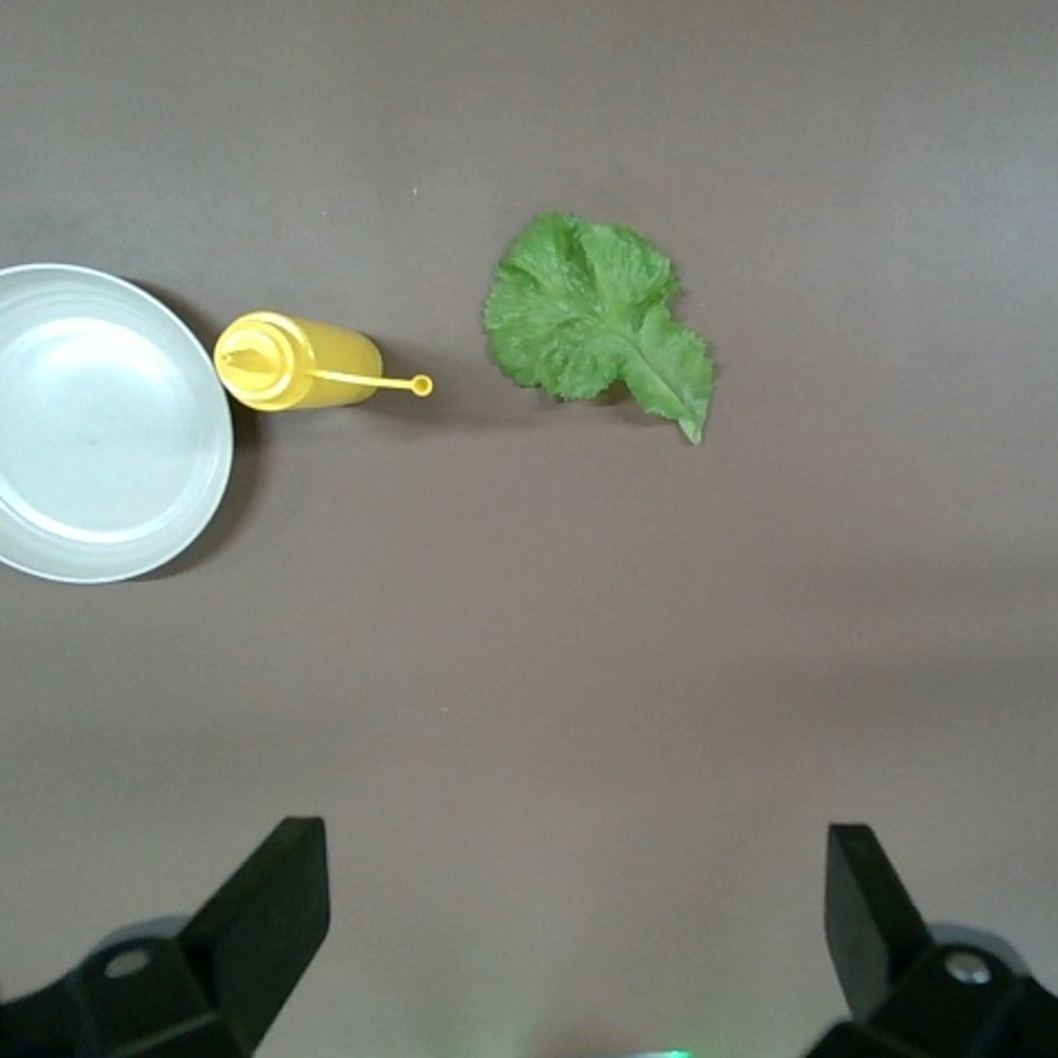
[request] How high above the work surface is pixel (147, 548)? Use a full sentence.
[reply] Pixel (147, 548) is 1.5 centimeters above the work surface.
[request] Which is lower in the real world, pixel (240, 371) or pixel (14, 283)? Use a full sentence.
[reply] Of pixel (240, 371) and pixel (14, 283), pixel (14, 283) is lower.
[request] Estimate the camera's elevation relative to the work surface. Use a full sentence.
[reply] The camera is 56.9 centimeters above the work surface.
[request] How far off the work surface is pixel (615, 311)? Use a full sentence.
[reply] Relative to the work surface, the height of pixel (615, 311) is 1.6 centimeters.
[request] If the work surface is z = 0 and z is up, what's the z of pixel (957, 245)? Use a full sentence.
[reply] Measured up from the work surface, pixel (957, 245) is at 0.0 centimeters.
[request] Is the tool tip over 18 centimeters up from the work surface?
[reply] Yes
